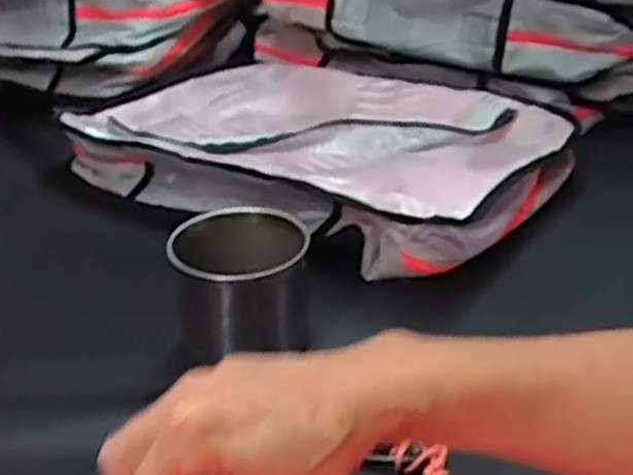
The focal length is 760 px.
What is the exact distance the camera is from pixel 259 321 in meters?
0.57

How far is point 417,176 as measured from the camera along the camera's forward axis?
76.8cm

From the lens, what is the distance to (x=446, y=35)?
1.02 m

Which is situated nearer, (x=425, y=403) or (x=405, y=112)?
(x=425, y=403)

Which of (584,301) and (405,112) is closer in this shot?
(584,301)

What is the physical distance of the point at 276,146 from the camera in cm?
87.7

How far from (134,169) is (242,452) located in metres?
0.57

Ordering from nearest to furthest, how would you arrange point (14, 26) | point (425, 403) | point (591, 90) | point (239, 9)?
point (425, 403)
point (591, 90)
point (14, 26)
point (239, 9)

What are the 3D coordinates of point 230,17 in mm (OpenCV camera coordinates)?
(-135, -345, 1207)

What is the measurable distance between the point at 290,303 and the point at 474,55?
1.801 ft

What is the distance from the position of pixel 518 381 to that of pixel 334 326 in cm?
29.2

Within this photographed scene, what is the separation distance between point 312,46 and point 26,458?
2.562 feet

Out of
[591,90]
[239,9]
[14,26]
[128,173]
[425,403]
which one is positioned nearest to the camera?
[425,403]

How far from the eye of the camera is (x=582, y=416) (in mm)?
327

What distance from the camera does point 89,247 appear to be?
79.1cm

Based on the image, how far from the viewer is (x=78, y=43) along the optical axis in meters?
1.05

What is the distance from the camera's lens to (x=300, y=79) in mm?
988

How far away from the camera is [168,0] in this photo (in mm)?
1033

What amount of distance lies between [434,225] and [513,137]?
0.874 ft

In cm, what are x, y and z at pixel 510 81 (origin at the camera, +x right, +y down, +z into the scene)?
(24.3, -19.6, 96.7)

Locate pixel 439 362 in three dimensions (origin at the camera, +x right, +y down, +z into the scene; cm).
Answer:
(5.3, 5.4, 32.8)

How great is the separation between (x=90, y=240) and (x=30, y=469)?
1.170ft

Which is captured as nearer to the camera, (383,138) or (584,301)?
(584,301)
